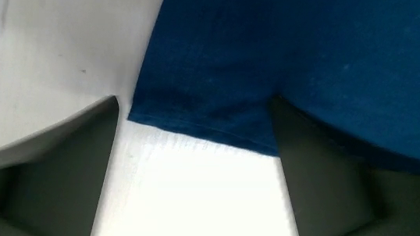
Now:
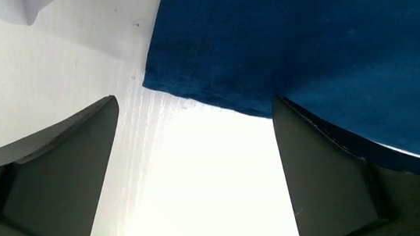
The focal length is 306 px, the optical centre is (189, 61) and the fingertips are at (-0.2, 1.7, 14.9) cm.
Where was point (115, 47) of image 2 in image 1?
[60, 90]
